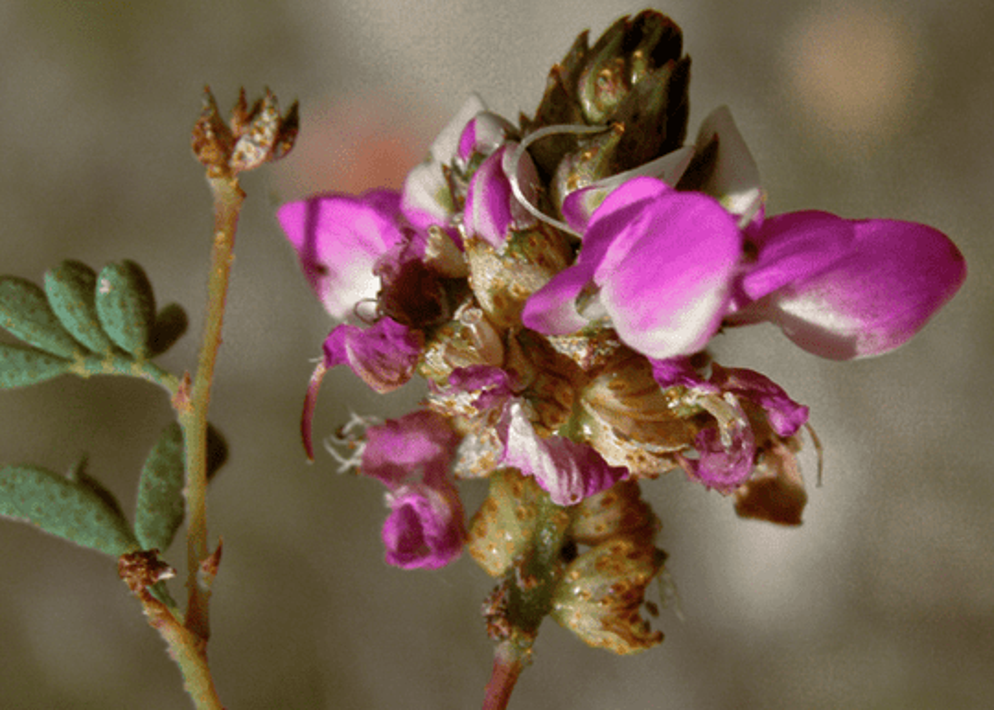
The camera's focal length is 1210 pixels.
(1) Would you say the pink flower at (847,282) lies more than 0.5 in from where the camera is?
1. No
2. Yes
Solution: 2
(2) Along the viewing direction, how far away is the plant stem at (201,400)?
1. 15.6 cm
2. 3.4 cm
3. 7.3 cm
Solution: 2
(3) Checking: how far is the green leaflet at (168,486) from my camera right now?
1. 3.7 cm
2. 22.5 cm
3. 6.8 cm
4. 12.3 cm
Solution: 1
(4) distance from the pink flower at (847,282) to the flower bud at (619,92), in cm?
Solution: 0.8 cm
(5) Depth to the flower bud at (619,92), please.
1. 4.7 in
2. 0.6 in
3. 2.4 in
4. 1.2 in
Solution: 4
